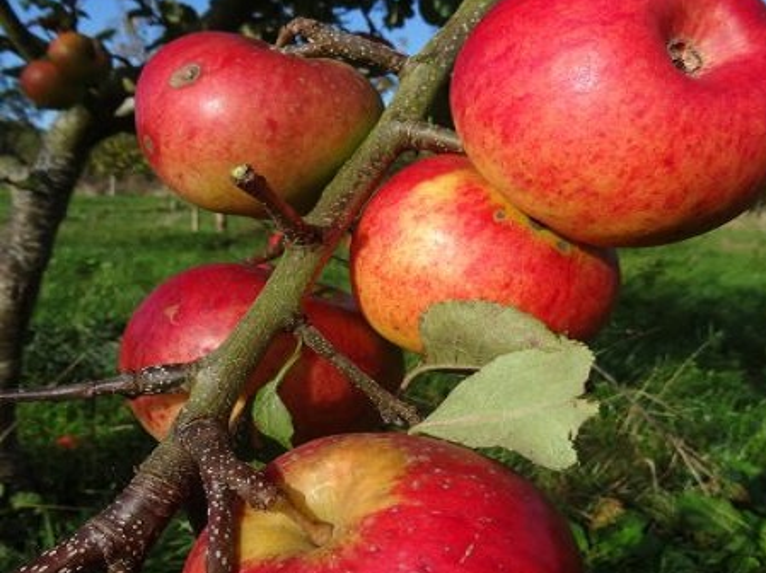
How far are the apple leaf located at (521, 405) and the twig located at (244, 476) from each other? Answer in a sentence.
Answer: The real-world distance between the apple leaf located at (521, 405) and the twig located at (244, 476) is approximately 65 mm.
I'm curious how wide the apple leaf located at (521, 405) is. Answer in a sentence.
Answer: The apple leaf located at (521, 405) has a width of 25 mm.
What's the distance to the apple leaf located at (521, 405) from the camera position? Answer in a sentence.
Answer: From the viewpoint of this photo, the apple leaf located at (521, 405) is 294 mm away.
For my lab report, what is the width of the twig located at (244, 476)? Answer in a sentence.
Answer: A gripper closing on the twig located at (244, 476) needs an opening of about 6 mm.
